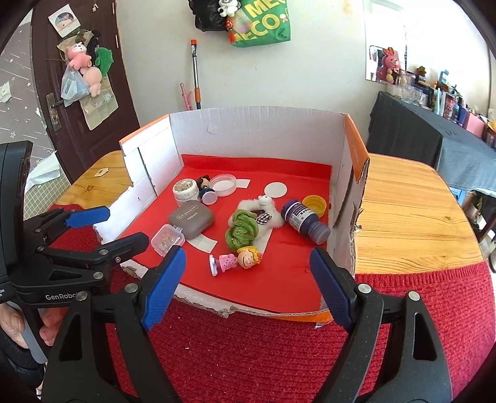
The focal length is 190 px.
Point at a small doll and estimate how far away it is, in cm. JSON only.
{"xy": [248, 256], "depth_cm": 16.8}
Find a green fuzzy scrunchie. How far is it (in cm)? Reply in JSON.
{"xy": [243, 231], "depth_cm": 18.4}
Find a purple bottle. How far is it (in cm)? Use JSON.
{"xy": [297, 214], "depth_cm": 19.6}
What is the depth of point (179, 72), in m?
1.07
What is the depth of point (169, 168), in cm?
31.3
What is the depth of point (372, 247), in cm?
18.2
